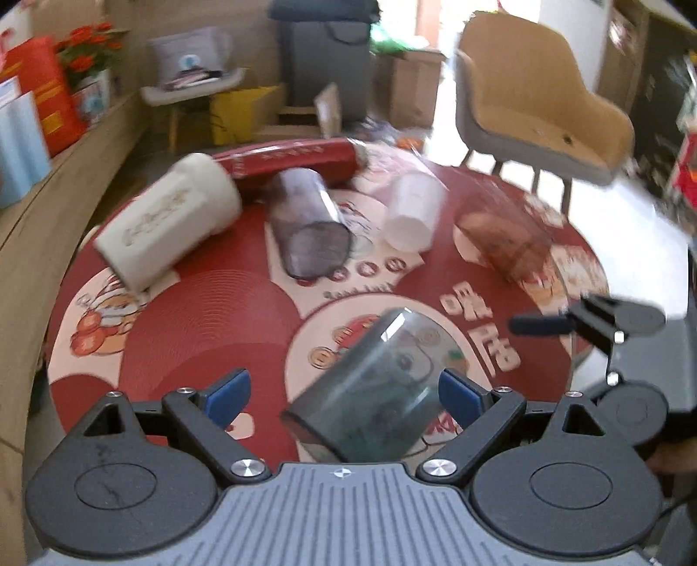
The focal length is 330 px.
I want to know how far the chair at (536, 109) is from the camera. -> 80.3 cm
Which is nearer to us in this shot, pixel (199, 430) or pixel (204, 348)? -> Pixel (199, 430)
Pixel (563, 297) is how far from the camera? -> 28.3 cm
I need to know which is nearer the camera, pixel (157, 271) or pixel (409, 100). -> Pixel (157, 271)
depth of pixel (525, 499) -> 4.5 cm
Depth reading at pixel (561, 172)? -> 63.6 cm
